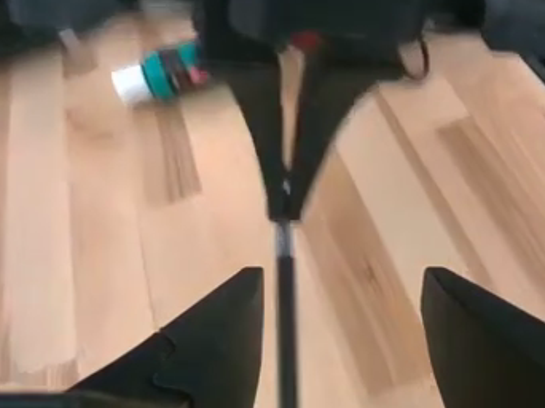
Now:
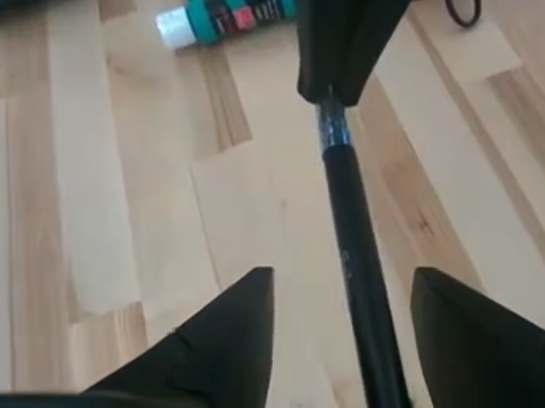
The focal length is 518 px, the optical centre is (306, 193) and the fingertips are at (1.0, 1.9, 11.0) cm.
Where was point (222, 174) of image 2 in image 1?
[170, 226]
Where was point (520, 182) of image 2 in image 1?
[467, 230]
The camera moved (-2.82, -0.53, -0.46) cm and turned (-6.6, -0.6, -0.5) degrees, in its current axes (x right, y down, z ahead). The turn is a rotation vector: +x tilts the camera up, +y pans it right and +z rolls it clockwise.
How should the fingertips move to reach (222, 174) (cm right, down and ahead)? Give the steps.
Match in image 1: (170, 226)
Lens distortion: small
With the camera's turn undone = (170, 226) rotated by (6.6, 0.6, 0.5) degrees = (176, 165)
Parallax in x = 176 - 222 = -46 px
Pixels from centre = 176 - 306 = -130 px
Depth = (focal length × move right - pixels from centre × move ahead) / parallax = (518 × (-2.82) - (-130) × (-0.46)) / (-46) = (-1460.76 - 59.8) / (-46) = -1520.56 / (-46) = 33.1 cm
Right of the camera = (x - centre x) × depth / focal length = (222 - 306) × 33.1 / 518 = -5.4 cm
Down from the camera = (y - centre y) × depth / focal length = (174 - 193) × 33.1 / 518 = -1.2 cm
Offset = (right, down, depth) - fingertips = (-5.4, -1.2, 33.1) - (1.0, 1.9, 11.0) = (-6.4, -3.1, 22.1) cm
Is that point where the fingertips would close? no
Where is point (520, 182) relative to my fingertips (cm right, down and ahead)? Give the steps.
Match in image 1: (467, 230)
Lens distortion: small
With the camera's turn undone = (467, 230) rotated by (6.6, 0.6, 0.5) degrees = (473, 172)
Parallax in x = 473 - 520 = -47 px
Pixels from centre = 473 - 306 = 167 px
Depth = (focal length × move right - pixels from centre × move ahead) / parallax = (518 × (-2.82) - 167 × (-0.46)) / (-47) = (-1460.76 - (-76.82)) / (-47) = -1383.94 / (-47) = 29.4 cm
Right of the camera = (x - centre x) × depth / focal length = (520 - 306) × 29.4 / 518 = 12.1 cm
Down from the camera = (y - centre y) × depth / focal length = (182 - 193) × 29.4 / 518 = -0.6 cm
Offset = (right, down, depth) - fingertips = (12.1, -0.6, 29.4) - (1.0, 1.9, 11.0) = (11.1, -2.5, 18.4) cm
Is that point where the fingertips would close? no
